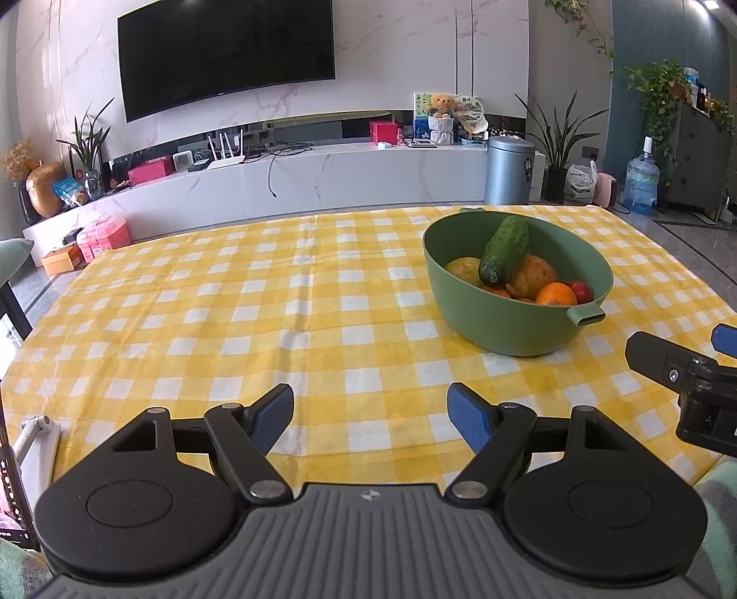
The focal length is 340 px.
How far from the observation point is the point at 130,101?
1299 mm

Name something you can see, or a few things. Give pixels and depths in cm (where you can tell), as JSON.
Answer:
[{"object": "yellow fruit", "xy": [463, 269]}, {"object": "grey bin", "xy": [509, 170], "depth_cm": 149.8}, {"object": "small red fruit", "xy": [579, 290]}, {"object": "yellow checked tablecloth", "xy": [277, 313], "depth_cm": 36.8}, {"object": "pale stand", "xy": [37, 438]}, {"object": "white TV console", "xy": [300, 179], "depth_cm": 162.1}]

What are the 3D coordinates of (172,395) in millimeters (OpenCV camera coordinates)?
(-180, 80, 271)

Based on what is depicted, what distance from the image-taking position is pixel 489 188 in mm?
1640

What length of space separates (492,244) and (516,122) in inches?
80.27

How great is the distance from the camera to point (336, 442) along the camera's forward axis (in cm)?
23.9

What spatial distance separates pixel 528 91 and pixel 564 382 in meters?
2.159

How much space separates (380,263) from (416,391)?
215 mm

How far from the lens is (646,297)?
1.208 feet

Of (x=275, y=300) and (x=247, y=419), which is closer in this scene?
(x=247, y=419)

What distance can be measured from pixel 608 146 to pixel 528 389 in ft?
8.630

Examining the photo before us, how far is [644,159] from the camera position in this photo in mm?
1676

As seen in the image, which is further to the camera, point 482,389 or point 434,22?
point 434,22

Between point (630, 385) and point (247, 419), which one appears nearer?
point (247, 419)

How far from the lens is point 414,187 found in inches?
68.06

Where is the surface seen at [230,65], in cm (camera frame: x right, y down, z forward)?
(-71.8, -125.0, 133.6)

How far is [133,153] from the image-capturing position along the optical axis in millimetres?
1589

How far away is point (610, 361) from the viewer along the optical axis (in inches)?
11.20
